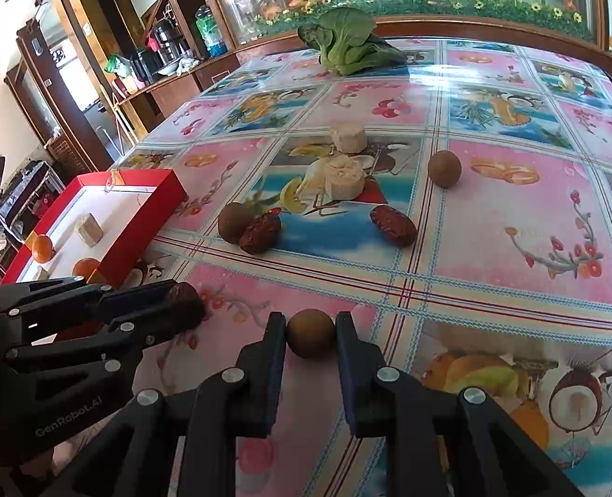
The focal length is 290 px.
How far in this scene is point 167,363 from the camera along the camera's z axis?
13.7 centimetres

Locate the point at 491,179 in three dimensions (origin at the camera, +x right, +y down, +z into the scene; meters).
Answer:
(0.122, -0.045, 0.156)

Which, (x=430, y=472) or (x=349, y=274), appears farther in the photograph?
(x=349, y=274)

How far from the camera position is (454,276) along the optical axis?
4.93 inches

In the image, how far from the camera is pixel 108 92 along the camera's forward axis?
145.2cm

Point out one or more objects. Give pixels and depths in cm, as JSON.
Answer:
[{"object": "round brown longan", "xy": [310, 332], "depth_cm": 10.7}]

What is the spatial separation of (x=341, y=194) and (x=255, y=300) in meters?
0.084

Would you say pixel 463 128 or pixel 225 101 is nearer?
pixel 463 128

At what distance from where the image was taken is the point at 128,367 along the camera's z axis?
0.295 feet

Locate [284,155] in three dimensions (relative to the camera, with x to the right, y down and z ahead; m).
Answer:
(-0.018, -0.079, 0.236)

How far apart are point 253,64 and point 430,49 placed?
382 millimetres

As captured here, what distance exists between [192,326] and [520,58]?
537 millimetres

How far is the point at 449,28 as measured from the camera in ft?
2.442

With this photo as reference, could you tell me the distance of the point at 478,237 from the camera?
13.4cm

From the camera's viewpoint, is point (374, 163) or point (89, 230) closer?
point (374, 163)

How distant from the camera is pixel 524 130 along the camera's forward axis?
0.179 meters

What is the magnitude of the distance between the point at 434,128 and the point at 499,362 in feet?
0.617

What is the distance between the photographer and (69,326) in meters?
0.116
